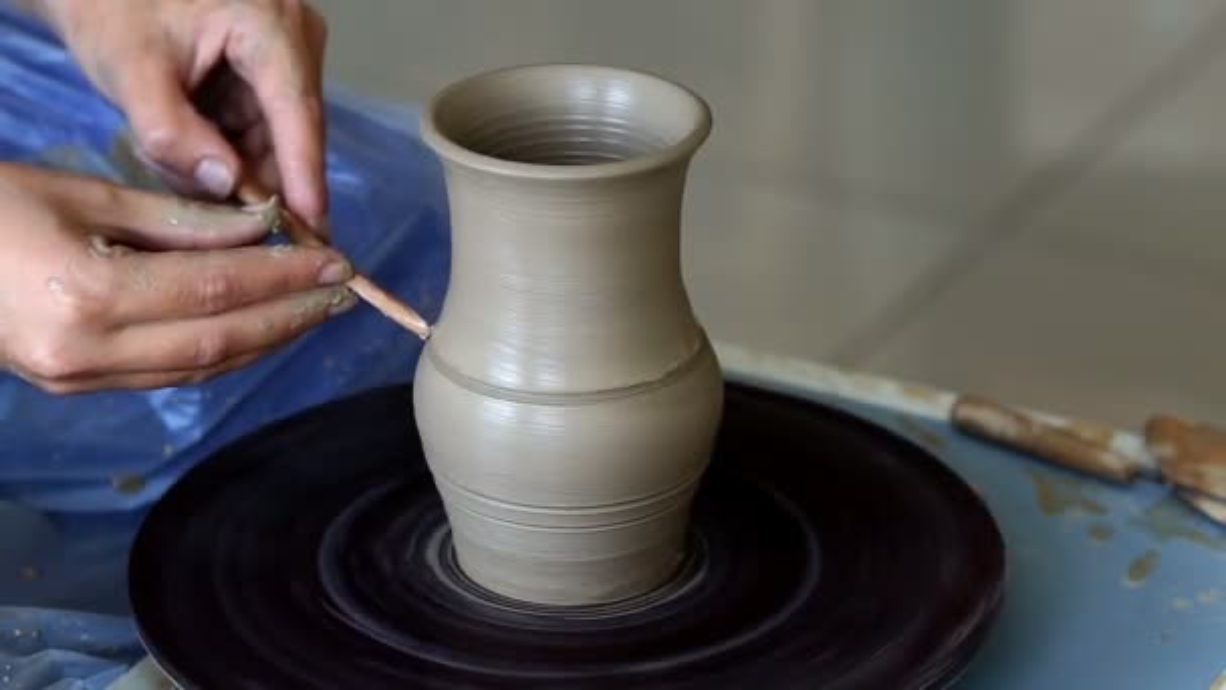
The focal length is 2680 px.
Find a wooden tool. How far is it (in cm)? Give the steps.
Pixel: (355, 281)
Opposite edges: (240, 186), (428, 337)
Span in pixels = √((428 − 240)² + (337 − 186)²) = 241 px
Physical span ≈ 8.4 cm
Distance = focal length × physical span ÷ span in pixels = 2680 × 8.4 ÷ 241 = 93.4 cm
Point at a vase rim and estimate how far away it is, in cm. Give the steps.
Pixel: (561, 170)
Opposite edges: (422, 128), (710, 126)
Span in pixels = √((710 − 422)² + (128 − 126)²) = 288 px
Physical span ≈ 9.4 cm
Distance = focal length × physical span ÷ span in pixels = 2680 × 9.4 ÷ 288 = 87.5 cm
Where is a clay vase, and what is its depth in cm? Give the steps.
Pixel: (567, 331)
Opposite edges: (563, 65), (571, 602)
Span in pixels = √((571 − 563)² + (602 − 65)²) = 537 px
Physical span ≈ 18.2 cm
Distance = focal length × physical span ÷ span in pixels = 2680 × 18.2 ÷ 537 = 90.8 cm
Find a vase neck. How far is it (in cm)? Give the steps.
Pixel: (565, 281)
Opposite edges: (450, 283), (680, 277)
Span in pixels = √((680 − 450)² + (283 − 277)²) = 230 px
Physical span ≈ 7.7 cm
Distance = focal length × physical span ÷ span in pixels = 2680 × 7.7 ÷ 230 = 89.7 cm
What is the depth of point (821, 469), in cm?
101.8
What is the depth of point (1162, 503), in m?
1.071
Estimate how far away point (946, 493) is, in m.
0.995
